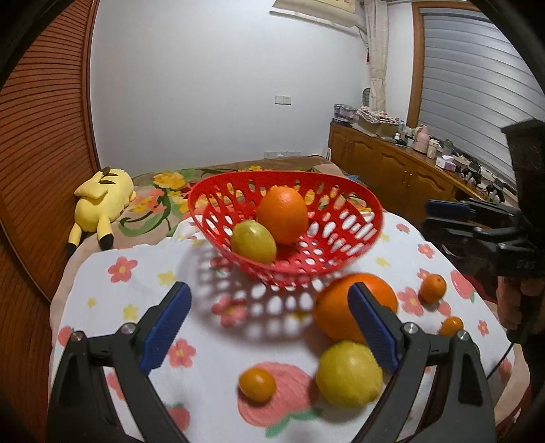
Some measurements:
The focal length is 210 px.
What depth would a depth sensor at the camera report for the surface at (446, 168), in m?
Answer:
1.0
What depth would a depth sensor at the camera report for the surface at (257, 145), in m?
Answer:
2.1
What depth would a depth sensor at the camera report for the surface at (360, 100), in m?
Answer:
2.0
What depth would a depth sensor at the camera report for the surface at (170, 291), in m?
Answer:
0.1
What depth would a depth sensor at the camera report for the surface at (414, 180), in m?
Answer:
1.3
What depth would a depth sensor at the camera report for the surface at (240, 157), in m?
Answer:
2.1
The surface at (441, 236): less than 0.05 m from camera? (Y/N)
Answer:
N
